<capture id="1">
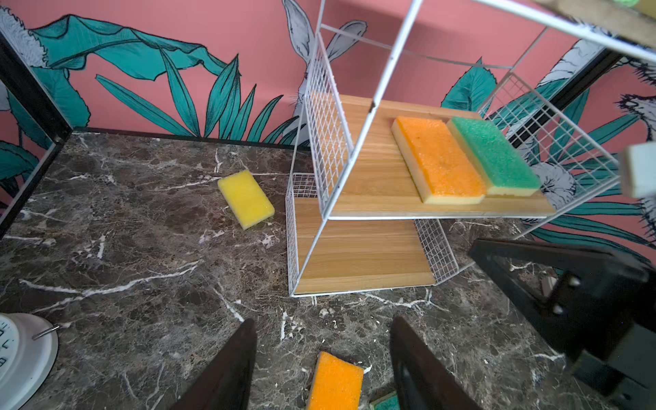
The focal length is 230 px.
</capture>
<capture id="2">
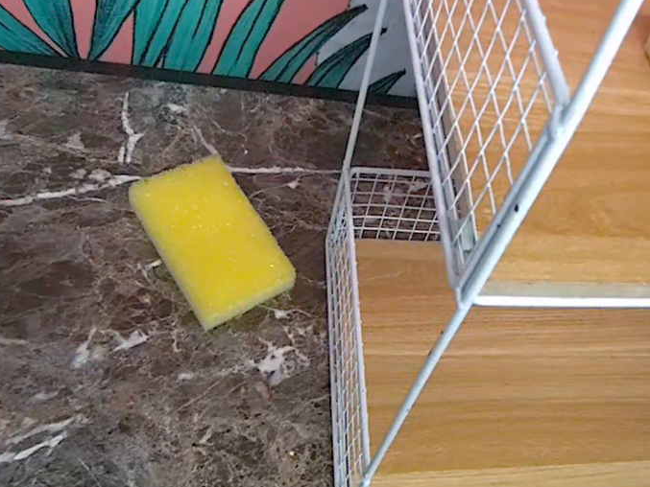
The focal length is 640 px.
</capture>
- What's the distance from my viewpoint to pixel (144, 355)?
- 442mm
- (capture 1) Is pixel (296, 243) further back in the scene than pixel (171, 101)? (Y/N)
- N
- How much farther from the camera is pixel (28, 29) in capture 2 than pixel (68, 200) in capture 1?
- 179mm
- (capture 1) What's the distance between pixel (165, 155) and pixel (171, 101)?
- 111mm
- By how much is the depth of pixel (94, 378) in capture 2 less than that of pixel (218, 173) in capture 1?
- 81mm
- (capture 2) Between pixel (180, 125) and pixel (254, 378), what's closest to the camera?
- Pixel (254, 378)
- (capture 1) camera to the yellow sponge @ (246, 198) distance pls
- 467mm
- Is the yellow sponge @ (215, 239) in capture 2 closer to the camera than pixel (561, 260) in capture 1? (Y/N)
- N
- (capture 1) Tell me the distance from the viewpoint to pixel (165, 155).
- 501mm
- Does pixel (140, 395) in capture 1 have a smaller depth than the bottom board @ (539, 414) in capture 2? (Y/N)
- Y
